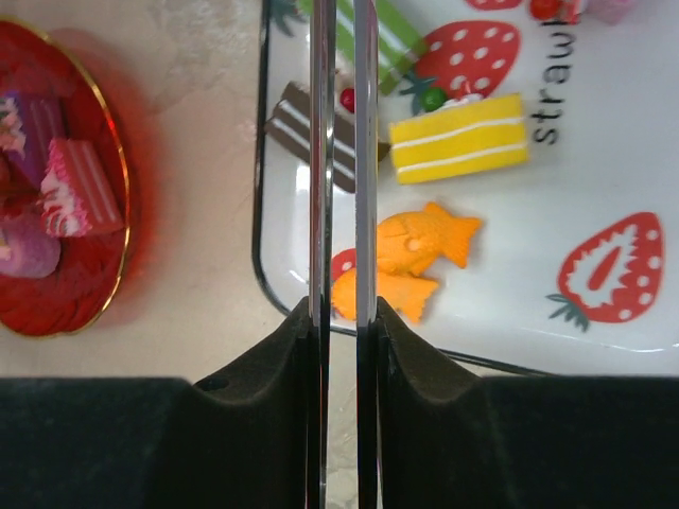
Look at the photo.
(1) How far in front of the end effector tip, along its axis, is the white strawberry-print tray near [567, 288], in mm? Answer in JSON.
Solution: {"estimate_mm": 45}
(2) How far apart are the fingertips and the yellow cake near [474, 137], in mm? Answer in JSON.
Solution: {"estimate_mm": 110}
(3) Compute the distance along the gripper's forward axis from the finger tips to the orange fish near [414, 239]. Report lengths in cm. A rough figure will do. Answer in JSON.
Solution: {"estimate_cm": 7}
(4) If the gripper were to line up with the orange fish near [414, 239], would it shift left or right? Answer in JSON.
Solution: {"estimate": "right"}
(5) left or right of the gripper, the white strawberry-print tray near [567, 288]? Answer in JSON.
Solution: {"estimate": "right"}
